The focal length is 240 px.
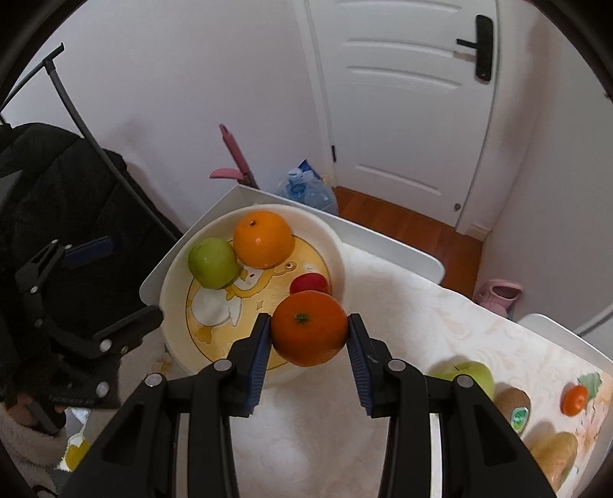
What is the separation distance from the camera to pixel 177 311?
0.223m

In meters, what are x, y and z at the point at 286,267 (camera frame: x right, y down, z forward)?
(-0.022, 0.006, 0.247)

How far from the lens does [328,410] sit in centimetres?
16.6

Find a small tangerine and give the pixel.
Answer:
(574, 399)

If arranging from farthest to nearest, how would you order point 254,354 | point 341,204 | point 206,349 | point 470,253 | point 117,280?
1. point 341,204
2. point 470,253
3. point 117,280
4. point 206,349
5. point 254,354

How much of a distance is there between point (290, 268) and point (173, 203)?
2.013 feet

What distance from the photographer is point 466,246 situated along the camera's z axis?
1031mm

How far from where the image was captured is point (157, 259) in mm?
489

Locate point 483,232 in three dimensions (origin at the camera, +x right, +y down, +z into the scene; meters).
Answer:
(0.928, -0.150, 0.973)

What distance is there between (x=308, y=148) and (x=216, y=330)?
1.109 metres

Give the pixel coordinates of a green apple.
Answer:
[473,373]

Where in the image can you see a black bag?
(57,199)

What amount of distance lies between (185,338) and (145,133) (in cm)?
60.1

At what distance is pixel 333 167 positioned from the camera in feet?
4.275

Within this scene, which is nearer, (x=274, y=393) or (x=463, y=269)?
(x=274, y=393)

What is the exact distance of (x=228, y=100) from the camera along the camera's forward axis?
2.071ft

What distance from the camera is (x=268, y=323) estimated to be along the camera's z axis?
10.6 cm

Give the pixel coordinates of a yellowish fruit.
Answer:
(555, 456)

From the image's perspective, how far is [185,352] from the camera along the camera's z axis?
0.188 metres

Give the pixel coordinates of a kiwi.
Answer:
(513, 402)

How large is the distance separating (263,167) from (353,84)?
0.558m

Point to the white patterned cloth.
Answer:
(402,306)

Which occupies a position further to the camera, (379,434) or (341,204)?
(341,204)
